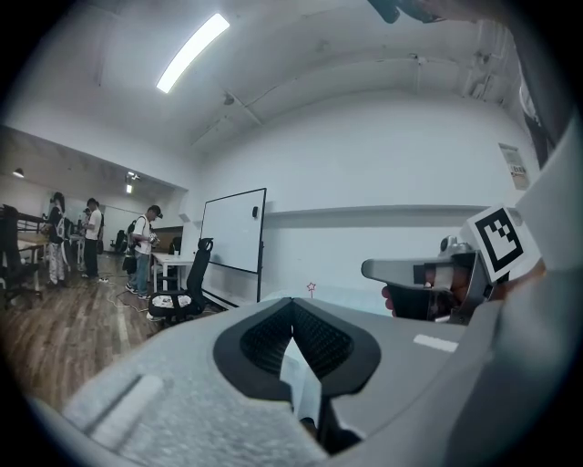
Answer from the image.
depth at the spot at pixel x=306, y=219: 1516 mm.
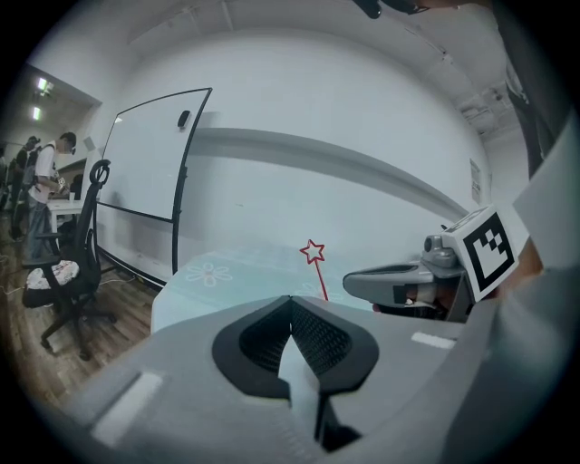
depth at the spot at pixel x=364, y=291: 140 mm.
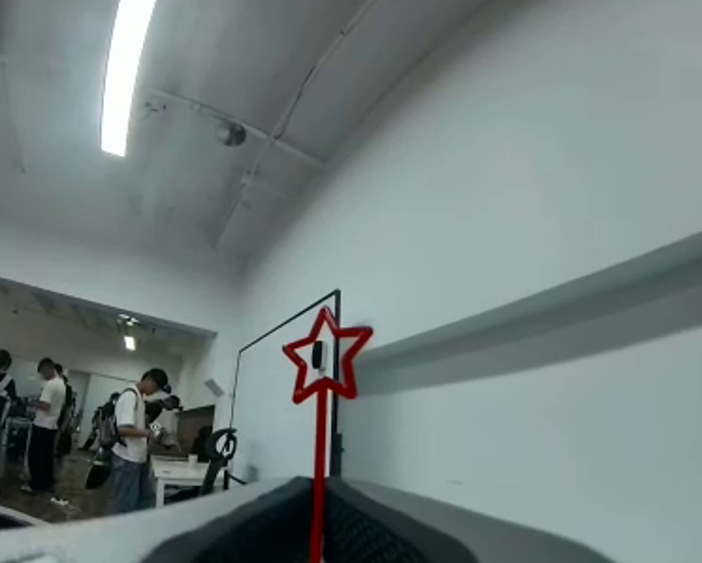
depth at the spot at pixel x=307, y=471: 932 mm.
